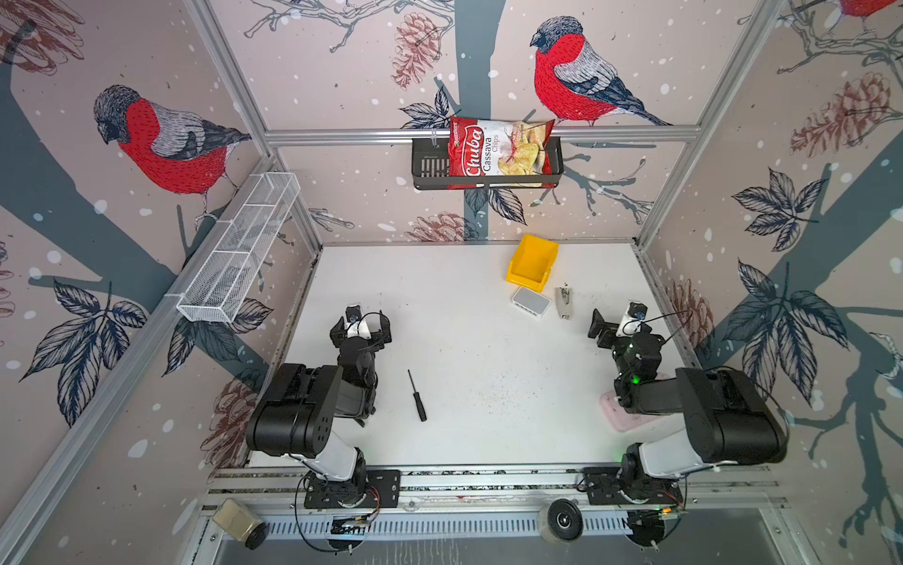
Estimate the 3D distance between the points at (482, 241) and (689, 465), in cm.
89.2
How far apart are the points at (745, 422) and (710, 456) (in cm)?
6.8
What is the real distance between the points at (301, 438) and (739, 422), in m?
0.58
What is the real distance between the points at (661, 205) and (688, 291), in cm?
29.9
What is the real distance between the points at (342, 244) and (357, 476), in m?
0.82
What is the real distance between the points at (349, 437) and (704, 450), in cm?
74.0
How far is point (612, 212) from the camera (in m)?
1.18
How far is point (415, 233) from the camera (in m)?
1.24
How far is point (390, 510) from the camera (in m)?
0.73
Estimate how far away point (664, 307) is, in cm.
109.4
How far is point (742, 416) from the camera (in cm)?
46.5
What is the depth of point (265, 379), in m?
0.96
